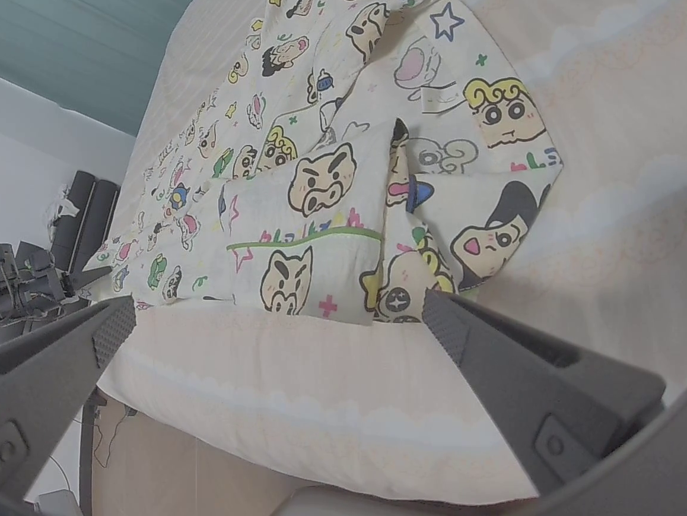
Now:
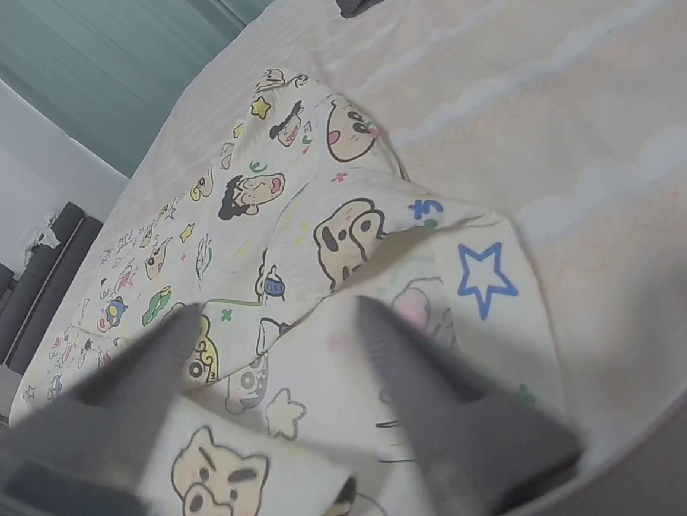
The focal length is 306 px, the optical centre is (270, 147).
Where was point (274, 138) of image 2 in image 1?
[291, 16]
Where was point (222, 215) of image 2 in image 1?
[265, 74]
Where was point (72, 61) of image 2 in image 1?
[52, 32]
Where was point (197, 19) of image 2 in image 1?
out of view
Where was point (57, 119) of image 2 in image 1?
[47, 93]
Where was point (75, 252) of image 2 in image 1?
[97, 209]
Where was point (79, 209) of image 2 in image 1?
[89, 175]
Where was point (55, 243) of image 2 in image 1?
[75, 211]
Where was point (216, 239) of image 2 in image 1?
[266, 90]
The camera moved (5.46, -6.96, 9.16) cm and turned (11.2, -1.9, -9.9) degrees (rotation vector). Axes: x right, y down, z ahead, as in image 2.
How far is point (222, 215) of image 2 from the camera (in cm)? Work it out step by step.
In image 1: (265, 74)
Lens distortion: small
Without the rotation = (265, 74) rotated by (-11.2, 1.9, 9.9) degrees = (282, 136)
Shift in y = 136 - 215 = -79 px
Pixels from centre = 136 - 147 = -11 px
Depth = (focal length × move down - pixels from centre × move ahead) / shift = (306 × (-6.96) - (-11) × 9.16) / (-79) = (-2129.76 - (-100.76)) / (-79) = -2029 / (-79) = 25.7 cm
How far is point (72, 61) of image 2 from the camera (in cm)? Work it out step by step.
In image 1: (52, 32)
Lens distortion: too large to triangulate
Depth by eye ≈ 175.0 cm
